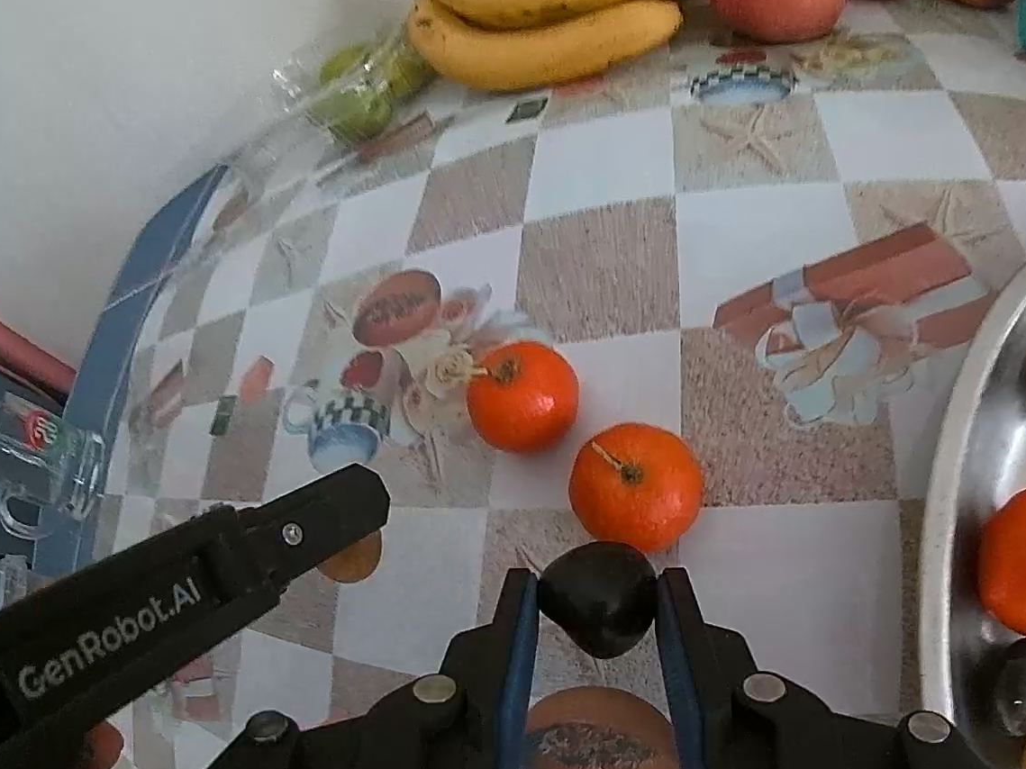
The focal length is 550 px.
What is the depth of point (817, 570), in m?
0.144
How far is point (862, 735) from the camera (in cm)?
6.7
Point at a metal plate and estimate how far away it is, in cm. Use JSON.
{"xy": [963, 456], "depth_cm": 11.0}
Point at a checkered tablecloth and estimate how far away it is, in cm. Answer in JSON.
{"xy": [774, 185], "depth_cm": 18.8}
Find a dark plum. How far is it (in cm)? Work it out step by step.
Location: (598, 601)
Endpoints: (562, 555), (645, 633)
Apparent span = √((645 - 562)² + (633 - 555)²) = 114 px
Physical span ≈ 2.6 cm
Distance from the camera = focal length · physical span / apparent span = 550 · 2.6 / 114 = 12.5 cm
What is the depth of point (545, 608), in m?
0.123
